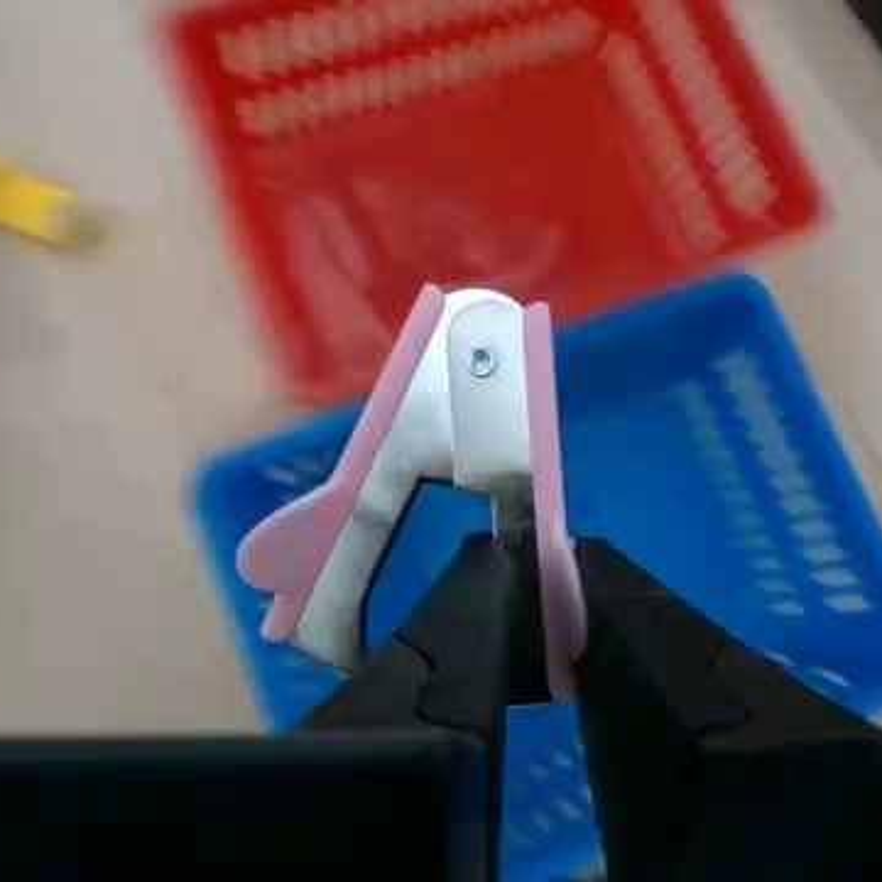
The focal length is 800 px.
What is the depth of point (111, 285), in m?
0.244
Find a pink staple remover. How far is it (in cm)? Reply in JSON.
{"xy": [439, 400], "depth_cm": 11.0}
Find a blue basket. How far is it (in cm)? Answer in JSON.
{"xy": [706, 469], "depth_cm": 24.8}
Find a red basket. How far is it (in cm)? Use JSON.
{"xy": [532, 148], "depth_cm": 27.0}
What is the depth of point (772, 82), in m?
0.290
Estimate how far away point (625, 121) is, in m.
0.274
